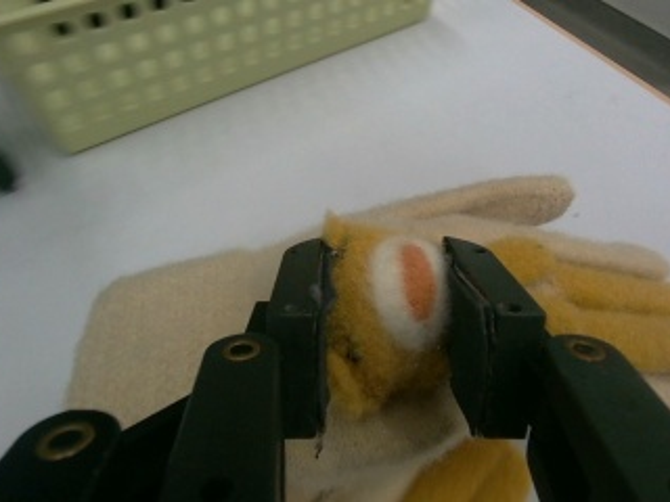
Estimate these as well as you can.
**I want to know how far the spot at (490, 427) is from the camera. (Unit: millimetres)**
75 millimetres, roughly.

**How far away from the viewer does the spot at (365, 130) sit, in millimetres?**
It's 275 millimetres away.

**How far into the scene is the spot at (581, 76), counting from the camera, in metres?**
0.312 metres.

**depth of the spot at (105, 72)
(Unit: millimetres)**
Around 228 millimetres.

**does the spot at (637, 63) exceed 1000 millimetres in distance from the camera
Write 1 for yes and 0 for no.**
1

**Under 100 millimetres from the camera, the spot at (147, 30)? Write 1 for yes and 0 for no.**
0

